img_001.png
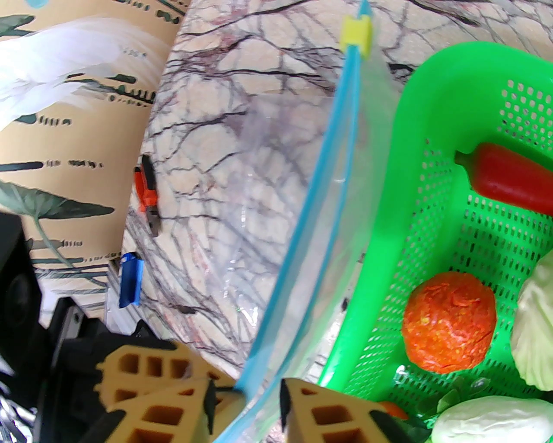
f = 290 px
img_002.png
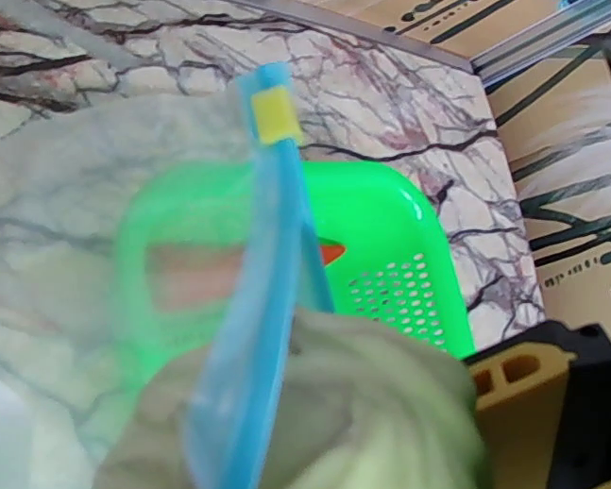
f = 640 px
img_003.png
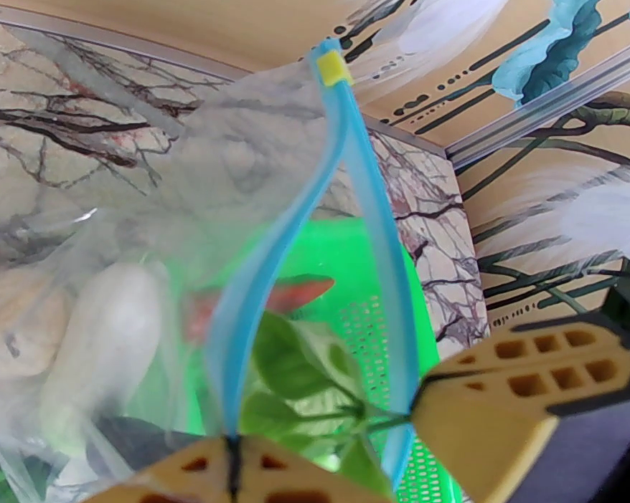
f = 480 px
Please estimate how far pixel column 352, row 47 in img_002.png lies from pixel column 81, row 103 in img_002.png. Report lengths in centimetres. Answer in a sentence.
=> The 3D distance between pixel column 352, row 47 in img_002.png and pixel column 81, row 103 in img_002.png comes to 32.6 centimeters.
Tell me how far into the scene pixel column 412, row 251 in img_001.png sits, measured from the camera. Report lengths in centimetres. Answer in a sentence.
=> Pixel column 412, row 251 in img_001.png sits 15.6 centimeters from the camera.
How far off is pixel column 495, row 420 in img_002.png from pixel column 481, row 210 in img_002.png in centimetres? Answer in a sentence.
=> Between pixel column 481, row 210 in img_002.png and pixel column 495, row 420 in img_002.png, the distance is 59.5 centimeters.
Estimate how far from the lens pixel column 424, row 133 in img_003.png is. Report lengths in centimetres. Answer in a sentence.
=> The distance from the camera to pixel column 424, row 133 in img_003.png is 78.2 centimeters.
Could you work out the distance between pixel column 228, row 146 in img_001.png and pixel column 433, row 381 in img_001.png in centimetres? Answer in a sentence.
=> The estimated distance from pixel column 433, row 381 in img_001.png to pixel column 228, row 146 in img_001.png is 35.3 centimeters.
